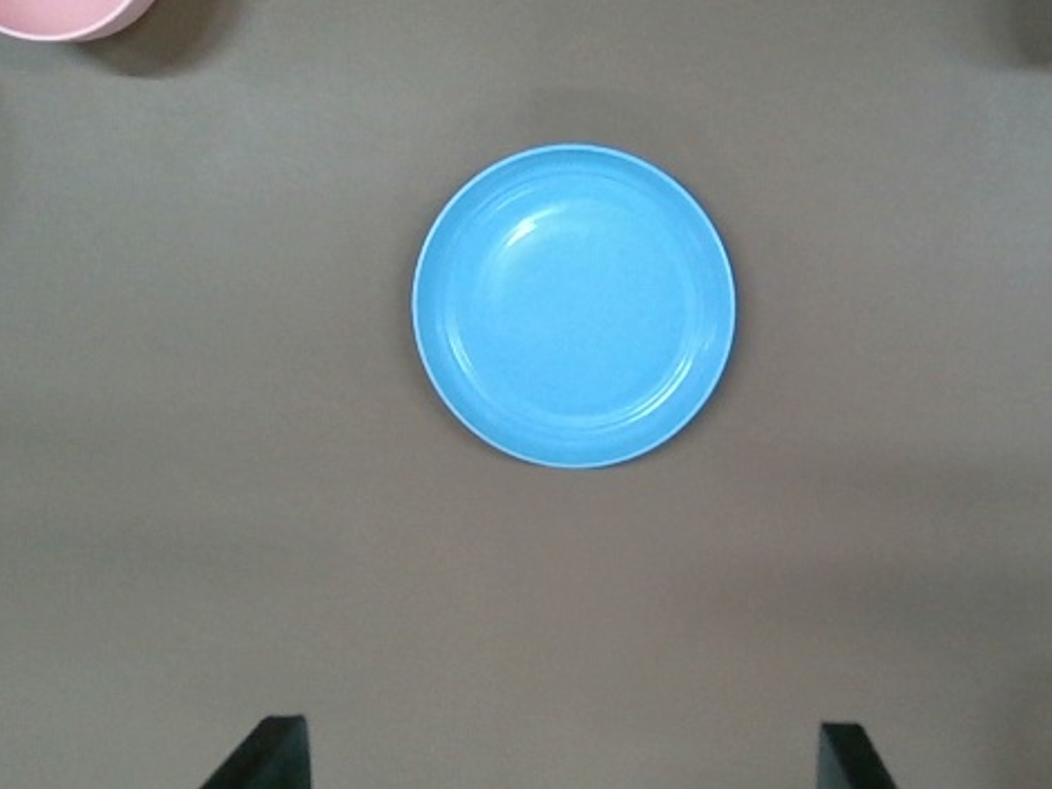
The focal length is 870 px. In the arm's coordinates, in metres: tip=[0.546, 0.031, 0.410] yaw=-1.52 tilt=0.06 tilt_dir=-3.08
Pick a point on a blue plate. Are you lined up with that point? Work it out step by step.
Blue plate: pixel (575, 302)
Going straight down, the gripper lands at: (605, 411)
Error right in the image ≈ -0.018 m
Error up in the image ≈ 0.070 m
Image right, in the arm's axes = (cos(yaw), sin(yaw)) = (cos(-1.52), sin(-1.52)) = (0.051, -0.999)
Image up, in the arm's axes = (-sin(yaw), cos(yaw)) = (0.999, 0.051)
Move = error right × image right + error up × image up = -0.018 × (0.051, -0.999) + 0.070 × (0.999, 0.051) = (0.069, 0.022) m
Goal = tip + move = (0.546, 0.031) + (0.069, 0.022) = (0.615, 0.053) m
Distance to move = √(0.069² + 0.022²) = 0.072 m
Lined up (within 0.02 m)? 0.072 ≥ 0.02, so no
